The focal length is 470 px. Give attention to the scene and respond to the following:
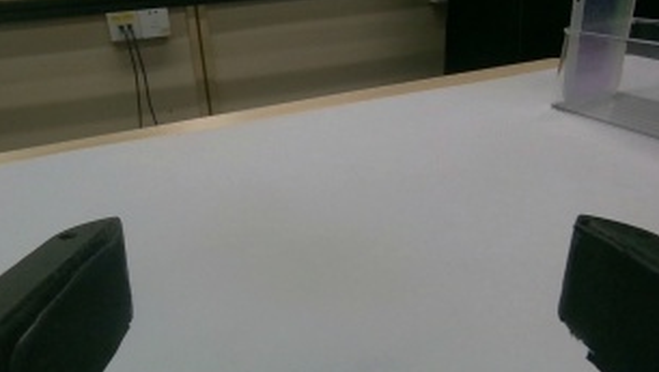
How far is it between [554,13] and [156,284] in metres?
1.23

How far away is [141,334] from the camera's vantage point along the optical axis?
0.686 ft

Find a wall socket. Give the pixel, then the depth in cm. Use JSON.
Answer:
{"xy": [134, 22], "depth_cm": 132.5}

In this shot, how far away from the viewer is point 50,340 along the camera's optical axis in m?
0.06

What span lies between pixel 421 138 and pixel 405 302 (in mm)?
206

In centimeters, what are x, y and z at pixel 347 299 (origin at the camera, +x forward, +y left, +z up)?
(23.1, -0.9, -5.7)

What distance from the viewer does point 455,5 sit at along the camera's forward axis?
1495mm

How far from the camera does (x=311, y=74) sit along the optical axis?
5.639ft

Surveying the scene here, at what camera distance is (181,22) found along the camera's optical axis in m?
1.42

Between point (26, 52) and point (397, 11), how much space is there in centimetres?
124.2

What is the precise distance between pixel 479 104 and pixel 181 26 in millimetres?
1190

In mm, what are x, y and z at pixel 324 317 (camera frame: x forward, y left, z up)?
(220, 3, -62)

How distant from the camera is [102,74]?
1.35 m

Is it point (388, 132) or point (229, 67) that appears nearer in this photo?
point (388, 132)

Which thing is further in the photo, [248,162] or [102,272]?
[248,162]

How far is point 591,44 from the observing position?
43.1cm

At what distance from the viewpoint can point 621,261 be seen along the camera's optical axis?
83 mm

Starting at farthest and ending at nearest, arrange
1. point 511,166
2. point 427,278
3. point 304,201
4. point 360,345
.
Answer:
point 511,166
point 304,201
point 427,278
point 360,345

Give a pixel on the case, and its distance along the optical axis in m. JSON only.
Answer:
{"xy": [599, 13], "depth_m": 0.444}
